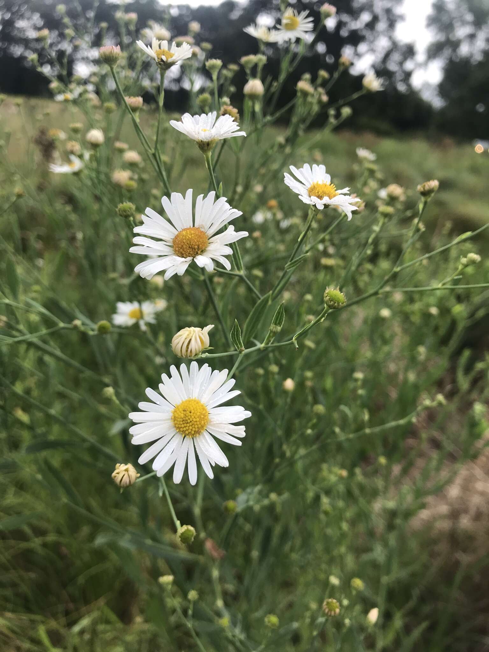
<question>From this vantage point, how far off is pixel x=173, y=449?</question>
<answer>roughly 11.1 cm</answer>
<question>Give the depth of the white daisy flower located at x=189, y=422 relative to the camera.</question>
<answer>roughly 11.1 cm</answer>
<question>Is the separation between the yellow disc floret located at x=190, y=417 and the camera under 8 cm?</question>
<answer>nope</answer>
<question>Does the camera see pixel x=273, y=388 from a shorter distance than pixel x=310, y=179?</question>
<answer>nope</answer>
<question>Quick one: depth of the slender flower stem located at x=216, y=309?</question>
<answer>roughly 12.7 cm</answer>
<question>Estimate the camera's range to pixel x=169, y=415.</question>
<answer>roughly 11.3 cm</answer>
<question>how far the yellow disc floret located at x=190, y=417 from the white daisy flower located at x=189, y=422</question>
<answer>roughly 0.1 cm</answer>
